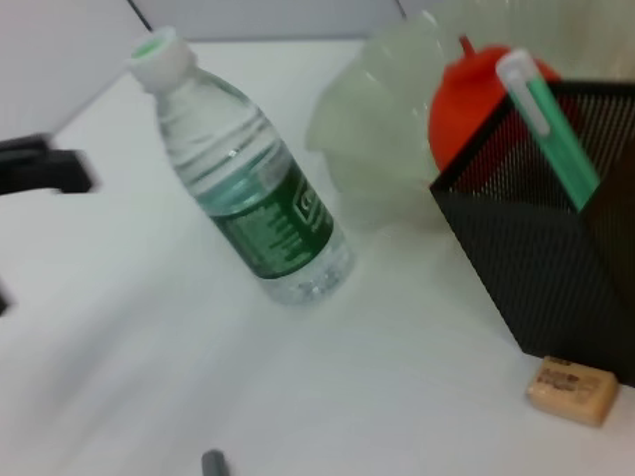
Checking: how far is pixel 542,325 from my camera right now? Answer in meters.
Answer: About 0.371 m
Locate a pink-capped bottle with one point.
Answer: Not in the image
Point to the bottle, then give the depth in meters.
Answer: 257,198, 0.457 m
